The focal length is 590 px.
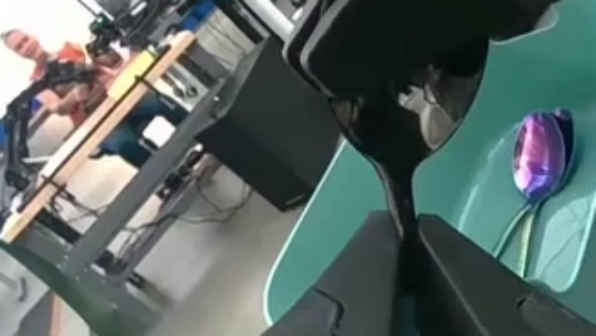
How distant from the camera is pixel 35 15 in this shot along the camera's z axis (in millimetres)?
3686

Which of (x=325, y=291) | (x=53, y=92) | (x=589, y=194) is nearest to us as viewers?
(x=325, y=291)

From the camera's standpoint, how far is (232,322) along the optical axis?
2.450m

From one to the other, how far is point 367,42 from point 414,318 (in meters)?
0.045

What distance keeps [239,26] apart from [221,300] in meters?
1.618

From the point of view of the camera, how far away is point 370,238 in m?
0.093

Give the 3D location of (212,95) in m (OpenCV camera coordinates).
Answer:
(-0.395, -0.341, 2.810)

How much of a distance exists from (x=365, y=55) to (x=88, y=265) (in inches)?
118.27

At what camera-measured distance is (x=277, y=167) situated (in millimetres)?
2580

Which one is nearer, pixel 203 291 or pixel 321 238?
pixel 321 238

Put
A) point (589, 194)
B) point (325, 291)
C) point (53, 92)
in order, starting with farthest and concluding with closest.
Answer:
1. point (53, 92)
2. point (589, 194)
3. point (325, 291)

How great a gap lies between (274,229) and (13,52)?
79.99 inches

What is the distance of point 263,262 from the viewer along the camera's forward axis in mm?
2598

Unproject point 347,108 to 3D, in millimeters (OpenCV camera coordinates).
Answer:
(9, -10, 103)

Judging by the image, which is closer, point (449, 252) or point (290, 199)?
point (449, 252)

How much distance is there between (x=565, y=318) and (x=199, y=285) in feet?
9.571

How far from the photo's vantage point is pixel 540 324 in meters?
0.064

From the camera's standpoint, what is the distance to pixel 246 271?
8.685ft

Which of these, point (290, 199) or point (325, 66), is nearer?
point (325, 66)

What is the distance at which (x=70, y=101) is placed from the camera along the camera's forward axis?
322.1 centimetres

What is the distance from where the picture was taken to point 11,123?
3184 mm

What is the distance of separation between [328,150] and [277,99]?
0.348 metres

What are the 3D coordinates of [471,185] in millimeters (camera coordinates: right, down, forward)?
(142, 14, 472)
